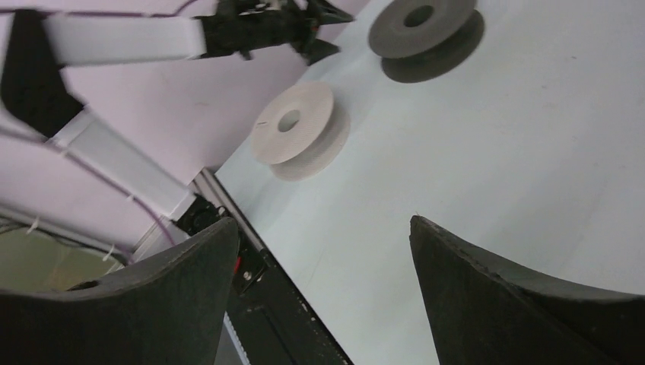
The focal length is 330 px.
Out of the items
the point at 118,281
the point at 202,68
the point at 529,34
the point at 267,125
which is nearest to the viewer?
the point at 118,281

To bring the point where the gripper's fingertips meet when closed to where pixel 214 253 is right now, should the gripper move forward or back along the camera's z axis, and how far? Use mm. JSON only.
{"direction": "back", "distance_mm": 36}

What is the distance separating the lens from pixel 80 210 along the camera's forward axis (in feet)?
2.421

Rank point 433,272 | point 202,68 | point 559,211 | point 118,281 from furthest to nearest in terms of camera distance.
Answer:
1. point 202,68
2. point 559,211
3. point 433,272
4. point 118,281

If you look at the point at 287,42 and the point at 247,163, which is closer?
the point at 287,42

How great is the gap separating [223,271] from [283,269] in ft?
1.448

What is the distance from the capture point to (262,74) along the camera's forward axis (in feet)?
2.709

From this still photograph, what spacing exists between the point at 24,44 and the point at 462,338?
1.547ft

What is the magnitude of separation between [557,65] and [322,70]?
0.478 metres

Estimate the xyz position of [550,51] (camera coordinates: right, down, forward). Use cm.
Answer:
(33.1, -19.5, 47.6)

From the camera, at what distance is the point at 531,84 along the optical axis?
18.38 inches

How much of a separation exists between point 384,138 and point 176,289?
51.5 cm

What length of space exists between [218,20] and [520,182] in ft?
1.551

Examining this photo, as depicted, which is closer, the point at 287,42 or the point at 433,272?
the point at 433,272

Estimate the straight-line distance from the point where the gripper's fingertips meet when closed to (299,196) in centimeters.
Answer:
46.2

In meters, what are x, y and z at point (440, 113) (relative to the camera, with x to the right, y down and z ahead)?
(0.187, -0.114, 0.527)

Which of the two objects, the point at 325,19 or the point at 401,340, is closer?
the point at 401,340

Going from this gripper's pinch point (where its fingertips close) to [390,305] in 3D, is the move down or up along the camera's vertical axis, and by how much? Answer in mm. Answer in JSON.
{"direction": "down", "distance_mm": 139}

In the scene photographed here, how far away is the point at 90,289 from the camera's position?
6.5cm

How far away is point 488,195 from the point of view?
1.377ft

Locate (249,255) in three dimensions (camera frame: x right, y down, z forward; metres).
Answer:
(-0.135, 0.129, 0.587)

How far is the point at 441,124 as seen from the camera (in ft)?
1.696

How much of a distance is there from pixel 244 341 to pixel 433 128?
1.468ft

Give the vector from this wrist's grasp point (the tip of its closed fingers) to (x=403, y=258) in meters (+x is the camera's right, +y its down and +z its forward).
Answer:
(0.106, 0.084, 0.290)

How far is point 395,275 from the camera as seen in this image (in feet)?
1.425

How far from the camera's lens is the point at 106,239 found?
0.796 m

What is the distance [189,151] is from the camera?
81.5 centimetres
